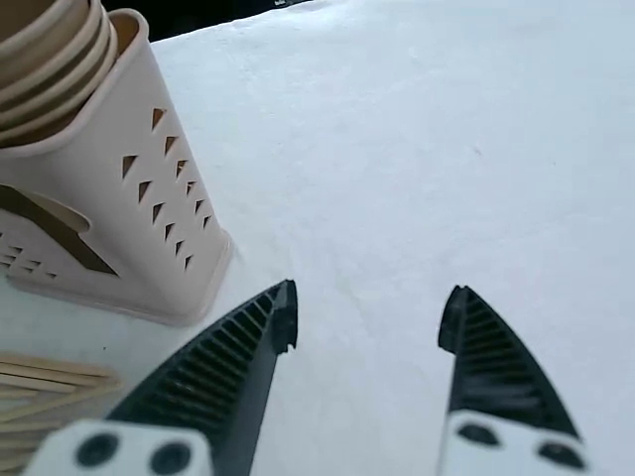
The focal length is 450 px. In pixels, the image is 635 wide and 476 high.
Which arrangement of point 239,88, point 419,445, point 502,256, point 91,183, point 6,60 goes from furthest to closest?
1. point 239,88
2. point 502,256
3. point 419,445
4. point 91,183
5. point 6,60

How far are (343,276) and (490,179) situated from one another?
0.440ft

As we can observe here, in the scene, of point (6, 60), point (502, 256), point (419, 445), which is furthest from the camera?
point (502, 256)

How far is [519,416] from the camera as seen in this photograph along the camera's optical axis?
83 mm

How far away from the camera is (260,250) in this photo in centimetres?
30.4

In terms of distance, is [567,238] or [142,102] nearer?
[142,102]

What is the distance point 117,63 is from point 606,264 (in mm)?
296

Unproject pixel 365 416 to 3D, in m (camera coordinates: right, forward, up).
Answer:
(0.022, 0.244, -0.097)

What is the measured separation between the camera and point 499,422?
0.256 ft

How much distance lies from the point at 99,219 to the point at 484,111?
30.9 centimetres

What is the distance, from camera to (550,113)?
1.196 ft

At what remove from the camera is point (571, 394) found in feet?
0.81

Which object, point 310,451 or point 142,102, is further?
point 310,451

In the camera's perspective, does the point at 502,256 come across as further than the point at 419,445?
Yes

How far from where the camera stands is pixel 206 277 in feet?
0.87

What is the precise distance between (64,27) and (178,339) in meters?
0.18

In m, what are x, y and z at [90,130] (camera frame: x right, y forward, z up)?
(-0.077, 0.148, 0.036)

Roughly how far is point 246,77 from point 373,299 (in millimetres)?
241

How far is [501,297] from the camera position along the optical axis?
27.9 cm

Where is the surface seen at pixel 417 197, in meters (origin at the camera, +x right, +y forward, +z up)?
(0.066, 0.323, 0.029)

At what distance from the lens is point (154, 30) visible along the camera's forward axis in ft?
1.90

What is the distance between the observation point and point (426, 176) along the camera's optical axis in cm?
33.4
